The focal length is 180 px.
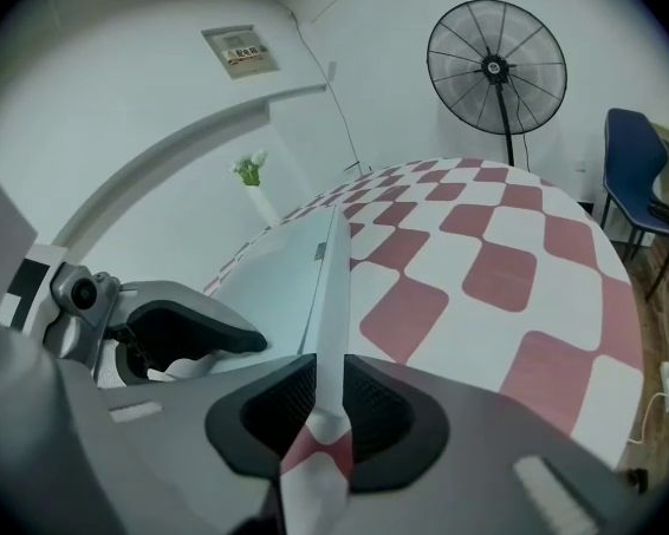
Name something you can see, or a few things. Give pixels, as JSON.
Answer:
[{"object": "black pedestal fan", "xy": [497, 66]}]

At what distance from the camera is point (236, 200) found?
1.06 meters

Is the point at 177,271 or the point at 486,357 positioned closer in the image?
the point at 486,357

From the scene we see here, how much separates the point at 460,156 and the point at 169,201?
2.00 metres

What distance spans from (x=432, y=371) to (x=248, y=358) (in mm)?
146

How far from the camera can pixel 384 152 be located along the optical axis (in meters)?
1.40

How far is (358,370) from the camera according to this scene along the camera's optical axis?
0.282 ft

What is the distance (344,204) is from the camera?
502 mm

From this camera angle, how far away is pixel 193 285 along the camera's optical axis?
0.95 meters

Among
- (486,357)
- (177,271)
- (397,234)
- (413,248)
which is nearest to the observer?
(486,357)

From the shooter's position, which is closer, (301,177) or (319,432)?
(319,432)

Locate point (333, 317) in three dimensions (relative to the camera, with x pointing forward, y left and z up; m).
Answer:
(0.155, 0.000, -0.044)

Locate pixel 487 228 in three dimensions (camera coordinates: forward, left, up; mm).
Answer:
(186, -195, 50)

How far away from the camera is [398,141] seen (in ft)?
4.17

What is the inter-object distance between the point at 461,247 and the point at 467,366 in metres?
0.14

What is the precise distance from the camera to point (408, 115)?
1080mm

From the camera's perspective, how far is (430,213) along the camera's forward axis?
0.27m

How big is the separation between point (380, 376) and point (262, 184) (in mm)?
1370
